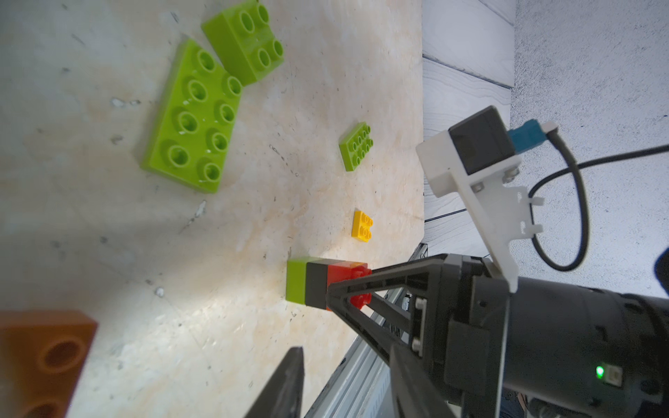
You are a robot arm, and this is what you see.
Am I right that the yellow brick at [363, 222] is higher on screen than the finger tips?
yes

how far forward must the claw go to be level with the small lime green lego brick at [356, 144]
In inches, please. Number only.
8.3

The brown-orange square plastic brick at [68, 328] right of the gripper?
no

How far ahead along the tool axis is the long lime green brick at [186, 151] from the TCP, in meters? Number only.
0.047

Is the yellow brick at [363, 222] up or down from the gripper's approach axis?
down

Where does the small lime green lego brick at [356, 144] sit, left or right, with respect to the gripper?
right

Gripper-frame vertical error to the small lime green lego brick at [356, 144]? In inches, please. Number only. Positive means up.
1.6

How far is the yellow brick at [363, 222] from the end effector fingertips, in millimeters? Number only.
206

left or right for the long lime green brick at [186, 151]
left

